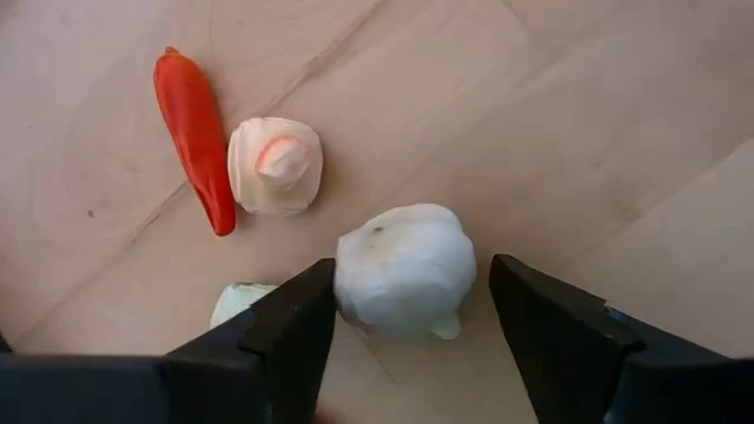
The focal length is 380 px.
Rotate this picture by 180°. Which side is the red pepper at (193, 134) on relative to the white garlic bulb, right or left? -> right
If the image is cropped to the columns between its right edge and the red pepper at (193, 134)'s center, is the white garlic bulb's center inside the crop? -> yes
